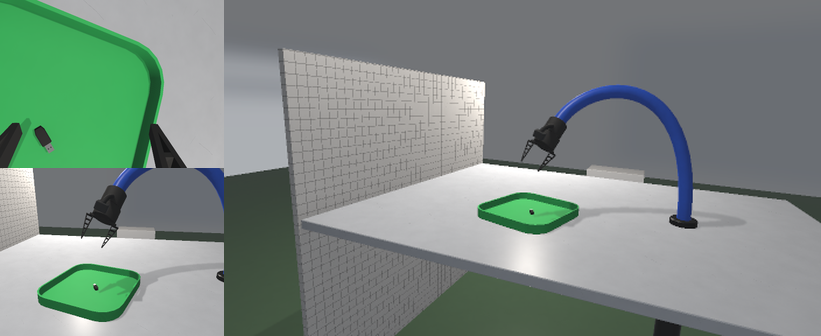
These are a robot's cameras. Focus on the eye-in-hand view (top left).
> I'd like the distance from the camera to the plug @ [43, 138]. Give it in centimetres. Roughly is fine.
26
> I'd like the distance from the camera to the surface at [95, 122]. Give it in centimetres. Roughly is fine.
30
> I'd like the distance from the camera to the tray @ [60, 93]. Give it in centimetres. Roughly is fine.
28
> I'd like the distance from the camera to the surface at [68, 123]. Give it in centimetres. Roughly is fine.
28
> I'd like the distance from the camera to the surface at [44, 67]. Give it in centimetres. Roughly is fine.
27
